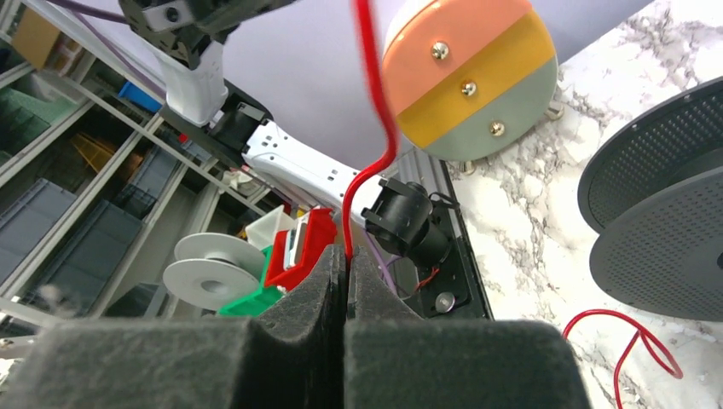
Find the true width of the spool at (x=211, y=277). (in millimeters) Number only. 186
Find the distance between the perforated flange at (x=673, y=134) and the spool at (x=211, y=277). (in millimeters) Number only. 735
What depth does the camera see the perforated flange at (x=673, y=134) at (millimeters)? Number only. 239
